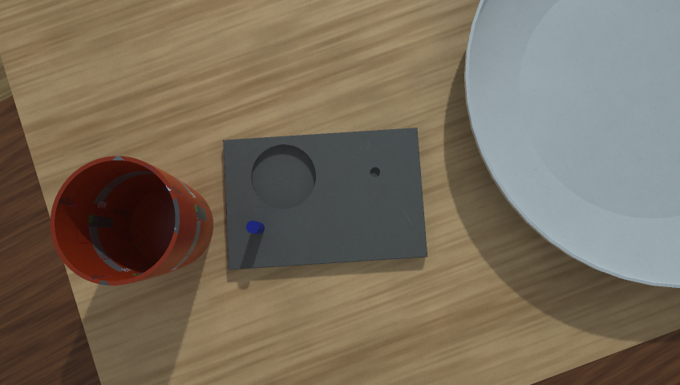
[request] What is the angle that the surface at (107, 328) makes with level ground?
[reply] 0 deg
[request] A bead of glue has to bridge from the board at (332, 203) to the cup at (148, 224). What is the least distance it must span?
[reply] 1.0 centimetres
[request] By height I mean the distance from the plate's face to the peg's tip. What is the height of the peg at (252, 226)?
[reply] 2.5 centimetres
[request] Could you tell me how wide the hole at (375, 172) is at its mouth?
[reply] 0.7 centimetres
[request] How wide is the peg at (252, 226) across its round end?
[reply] 0.8 centimetres
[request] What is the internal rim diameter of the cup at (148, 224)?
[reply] 6.1 centimetres
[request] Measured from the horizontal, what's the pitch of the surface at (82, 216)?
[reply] 88 deg
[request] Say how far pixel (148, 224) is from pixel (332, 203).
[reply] 12.3 centimetres
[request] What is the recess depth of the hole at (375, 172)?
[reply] 0.3 centimetres
